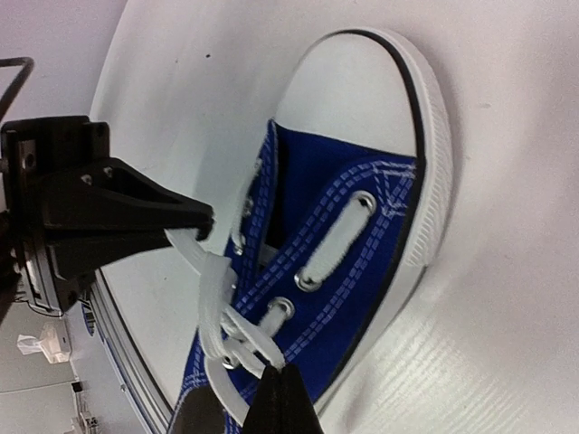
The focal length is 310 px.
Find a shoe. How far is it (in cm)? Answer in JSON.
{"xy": [336, 232], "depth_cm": 10.5}
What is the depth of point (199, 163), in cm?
24.3
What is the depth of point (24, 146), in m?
0.11
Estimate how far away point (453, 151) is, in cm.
11.9
